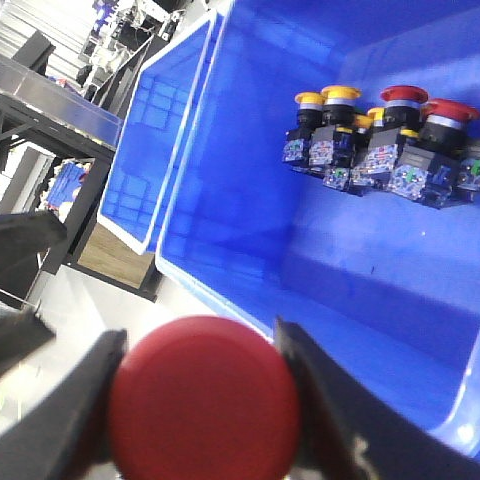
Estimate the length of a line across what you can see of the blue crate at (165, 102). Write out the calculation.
Actual size ≈ 32.0 cm
Edges: (123, 240), (185, 34)
Size in pixels = √((185 - 123)² + (240 - 34)²) = 215 px
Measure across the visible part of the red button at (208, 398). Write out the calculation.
Actual size ≈ 3.4 cm
Edges: (110, 398), (297, 398)
Size in pixels = 297 - 110 = 187 px
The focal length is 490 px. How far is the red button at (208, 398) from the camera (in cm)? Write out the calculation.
Distance = focal length × actual size / size in pixels = 490 × 3.4 / 187 = 8.9 cm
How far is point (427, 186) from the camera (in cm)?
36.8
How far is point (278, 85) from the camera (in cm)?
58.2
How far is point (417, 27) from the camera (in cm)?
49.6
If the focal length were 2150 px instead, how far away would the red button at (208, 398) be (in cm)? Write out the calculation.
Distance = focal length × actual size / size in pixels = 2150 × 3.4 / 187 = 39.1 cm
